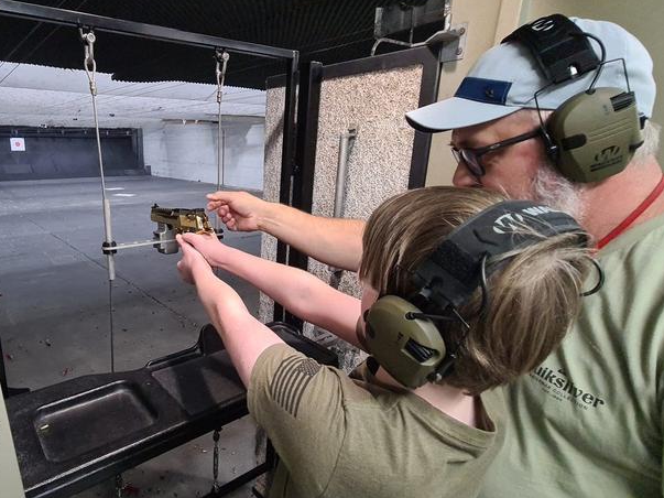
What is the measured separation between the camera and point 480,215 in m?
0.39

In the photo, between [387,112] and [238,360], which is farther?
[387,112]

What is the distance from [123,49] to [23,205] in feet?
19.1

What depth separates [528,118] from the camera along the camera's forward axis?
564 millimetres

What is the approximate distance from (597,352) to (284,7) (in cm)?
245

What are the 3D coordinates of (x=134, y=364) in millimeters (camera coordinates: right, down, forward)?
(-1167, 682, 2379)

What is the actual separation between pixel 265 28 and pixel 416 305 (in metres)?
2.81

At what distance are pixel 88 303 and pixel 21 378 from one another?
1.03 metres

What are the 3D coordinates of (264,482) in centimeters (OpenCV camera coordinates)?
(-25, 87, 150)

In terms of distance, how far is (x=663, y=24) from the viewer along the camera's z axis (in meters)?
0.74

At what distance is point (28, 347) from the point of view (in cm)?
248

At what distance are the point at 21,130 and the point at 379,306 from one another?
48.5ft

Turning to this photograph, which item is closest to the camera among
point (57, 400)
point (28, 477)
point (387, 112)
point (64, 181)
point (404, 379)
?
point (404, 379)

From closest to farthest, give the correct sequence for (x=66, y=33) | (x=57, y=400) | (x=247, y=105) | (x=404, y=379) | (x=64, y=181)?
(x=404, y=379) → (x=57, y=400) → (x=66, y=33) → (x=247, y=105) → (x=64, y=181)

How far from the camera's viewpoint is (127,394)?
0.90m

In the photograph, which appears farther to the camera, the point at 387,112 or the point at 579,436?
the point at 387,112

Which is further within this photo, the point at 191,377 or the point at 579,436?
the point at 191,377

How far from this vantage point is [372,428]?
444 millimetres

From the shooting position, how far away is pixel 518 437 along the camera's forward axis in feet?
1.98

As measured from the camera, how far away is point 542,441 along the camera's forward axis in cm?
59

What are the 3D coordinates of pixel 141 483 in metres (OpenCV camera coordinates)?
(-0.74, 0.91, 1.56)

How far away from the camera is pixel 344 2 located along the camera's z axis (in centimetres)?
229

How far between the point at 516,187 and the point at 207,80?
15.0 feet
